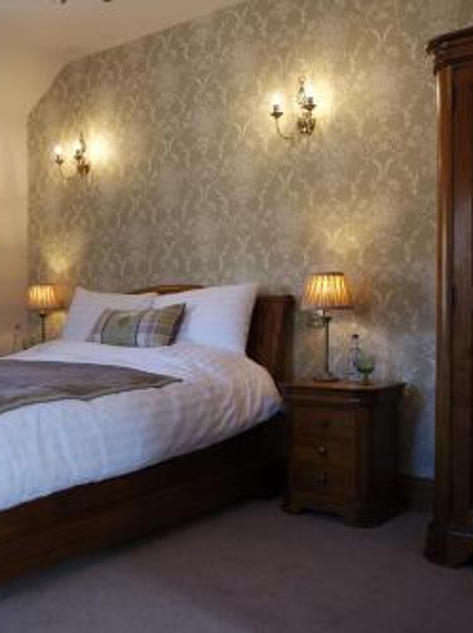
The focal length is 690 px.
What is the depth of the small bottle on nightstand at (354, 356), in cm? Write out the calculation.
Edge pixels: (354, 333), (352, 380)
Physical size ≈ 23.8 cm
Size in pixels = sqrt((354 - 352)^2 + (380 - 333)^2) = 47 px
Distance = focal length * physical size / size in pixels = 690 * 23.8 / 47 = 349.4 cm
